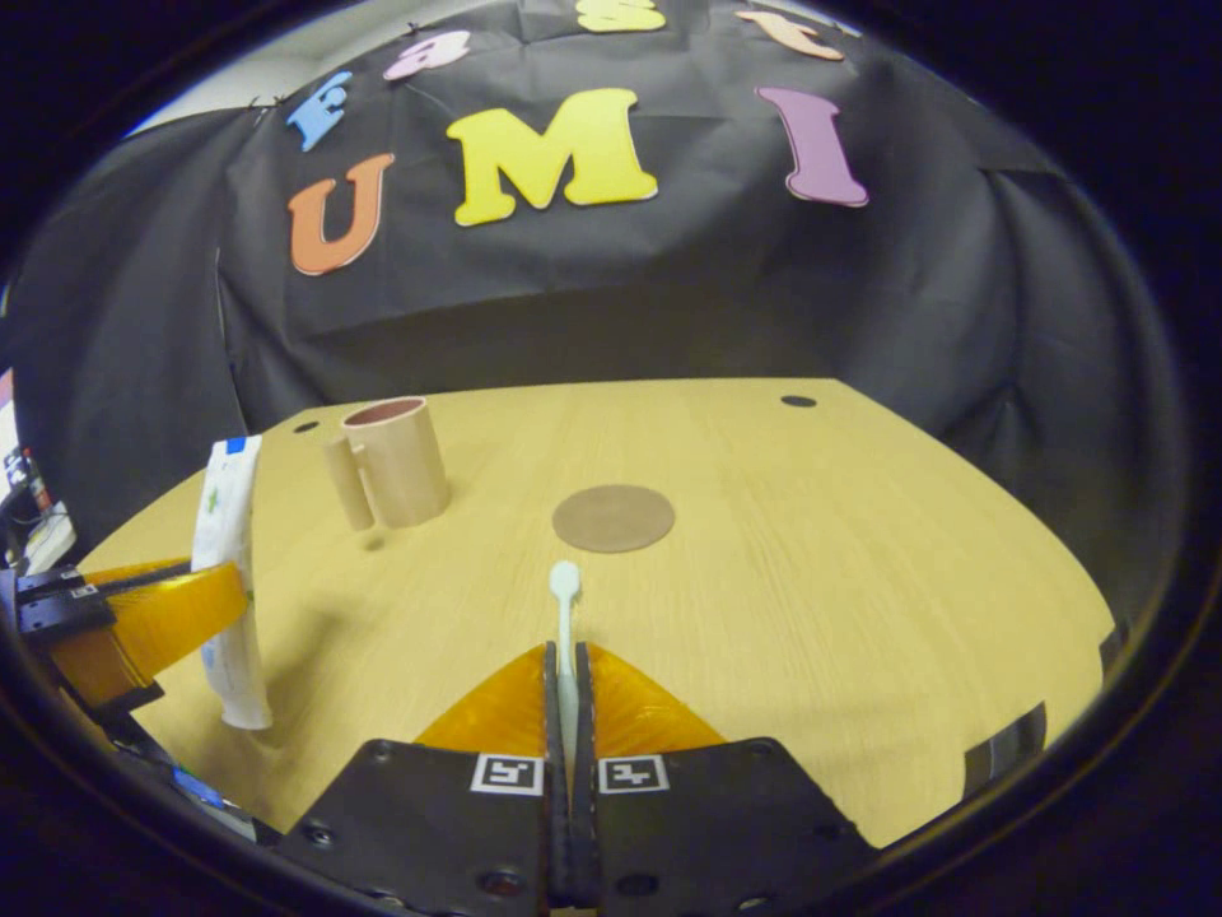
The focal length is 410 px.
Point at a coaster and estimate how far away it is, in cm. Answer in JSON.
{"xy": [614, 517], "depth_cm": 31.8}
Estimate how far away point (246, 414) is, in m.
0.873
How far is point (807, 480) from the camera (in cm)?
33.6
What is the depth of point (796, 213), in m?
0.442
